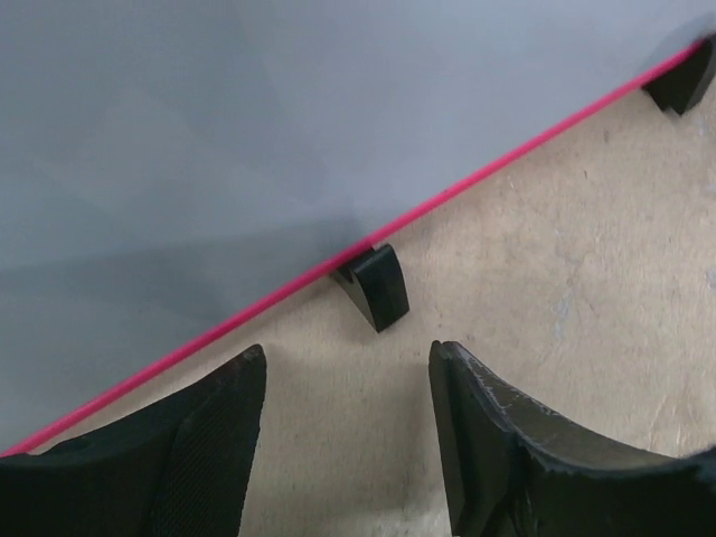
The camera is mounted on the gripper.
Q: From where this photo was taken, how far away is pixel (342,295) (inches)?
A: Approximately 6.3 inches
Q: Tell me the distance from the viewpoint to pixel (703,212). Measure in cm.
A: Approximately 18.6 centimeters
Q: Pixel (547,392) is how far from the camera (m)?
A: Approximately 0.165 meters
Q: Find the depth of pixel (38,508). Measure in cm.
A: Approximately 5.1 centimeters
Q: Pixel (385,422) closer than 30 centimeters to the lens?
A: Yep
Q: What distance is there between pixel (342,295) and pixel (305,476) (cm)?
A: Approximately 5.8 centimeters
